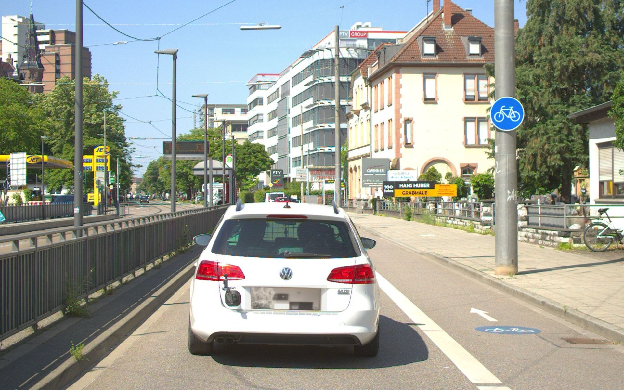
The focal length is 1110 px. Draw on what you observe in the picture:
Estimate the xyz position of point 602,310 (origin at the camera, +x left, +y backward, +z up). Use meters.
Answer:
(-3.87, -14.72, -1.57)

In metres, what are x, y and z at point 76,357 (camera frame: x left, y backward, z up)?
(2.05, -9.78, -1.45)

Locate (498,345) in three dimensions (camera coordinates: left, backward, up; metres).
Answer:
(-2.02, -11.95, -1.65)

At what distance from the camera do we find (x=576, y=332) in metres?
13.4

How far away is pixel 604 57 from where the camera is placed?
44350 millimetres

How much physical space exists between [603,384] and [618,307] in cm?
565

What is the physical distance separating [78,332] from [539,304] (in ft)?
23.6

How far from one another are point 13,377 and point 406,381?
3238 millimetres

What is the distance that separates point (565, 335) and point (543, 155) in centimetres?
3202

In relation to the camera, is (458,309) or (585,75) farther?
(585,75)

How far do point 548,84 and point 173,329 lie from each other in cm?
3553

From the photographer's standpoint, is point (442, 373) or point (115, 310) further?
point (115, 310)

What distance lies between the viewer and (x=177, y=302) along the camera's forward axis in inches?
639

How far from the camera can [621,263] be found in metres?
22.6

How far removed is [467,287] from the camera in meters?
19.3

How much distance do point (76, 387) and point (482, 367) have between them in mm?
3903

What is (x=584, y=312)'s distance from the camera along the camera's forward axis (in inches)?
563

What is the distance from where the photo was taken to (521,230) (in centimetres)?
3725

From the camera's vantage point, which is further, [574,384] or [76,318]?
[76,318]

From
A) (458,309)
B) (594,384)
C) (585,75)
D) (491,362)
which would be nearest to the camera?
(594,384)

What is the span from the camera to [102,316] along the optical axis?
12836 millimetres

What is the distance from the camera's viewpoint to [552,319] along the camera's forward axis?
1463 centimetres

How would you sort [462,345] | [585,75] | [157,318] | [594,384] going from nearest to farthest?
[594,384] < [462,345] < [157,318] < [585,75]
